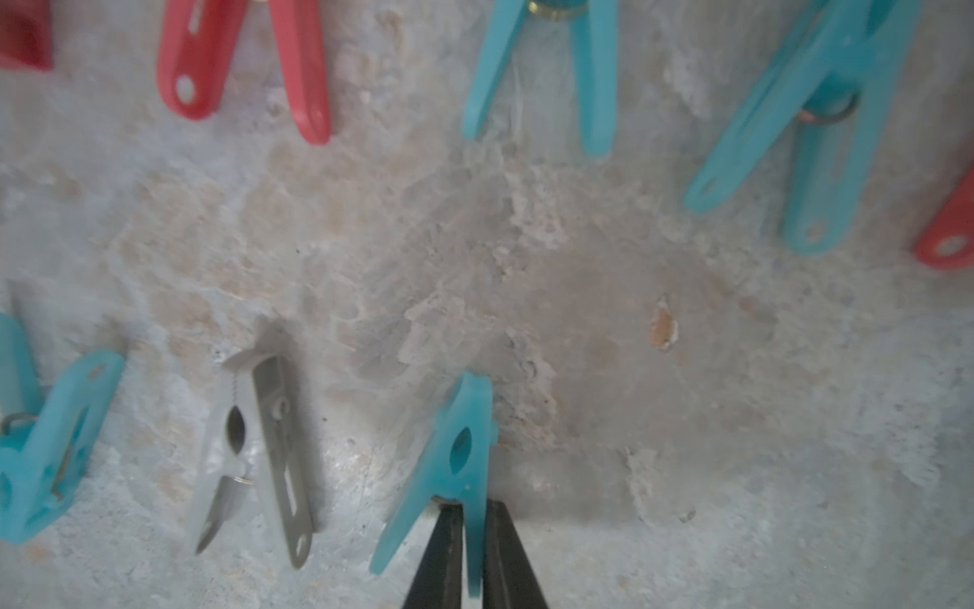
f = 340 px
> If the arm slides the red clothespin at pixel 201,24 to the left in the image, does that move it toward or away from the teal clothespin at pixel 827,81?
away from
> Suppose the teal clothespin at pixel 827,81 and the grey clothespin at pixel 248,440 swapped spots. In the image, which side of the teal clothespin at pixel 827,81 would the grey clothespin at pixel 248,440 then be on: right or left?
right
> Is a rightward sweep from the image centre the one that risks meeting the red clothespin at pixel 201,24?
no
